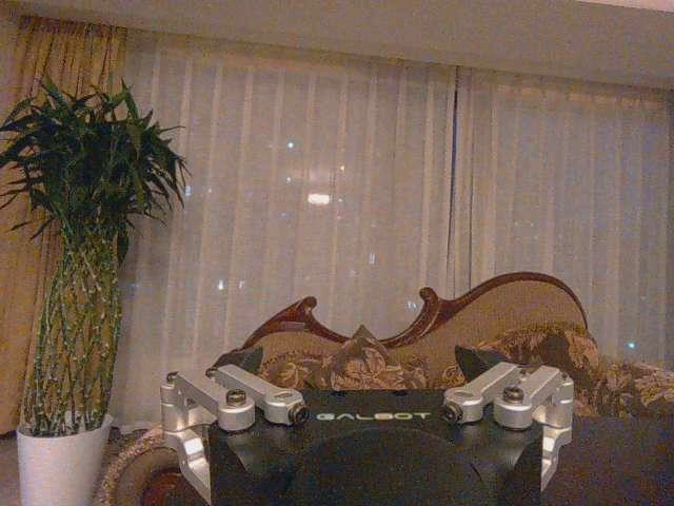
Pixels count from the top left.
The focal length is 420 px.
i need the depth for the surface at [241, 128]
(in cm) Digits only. 254.9
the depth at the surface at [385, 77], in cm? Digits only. 264.4
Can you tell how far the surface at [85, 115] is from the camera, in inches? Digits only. 65.4
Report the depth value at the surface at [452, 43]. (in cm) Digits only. 227.5
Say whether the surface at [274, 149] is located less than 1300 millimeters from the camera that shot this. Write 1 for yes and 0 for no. 0
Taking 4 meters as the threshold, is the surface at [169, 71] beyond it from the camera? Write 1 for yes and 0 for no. 0
